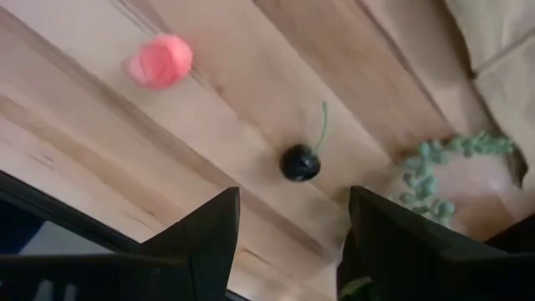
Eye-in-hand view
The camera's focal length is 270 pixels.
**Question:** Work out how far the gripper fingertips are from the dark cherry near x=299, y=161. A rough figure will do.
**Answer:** Approx. 0.06 m

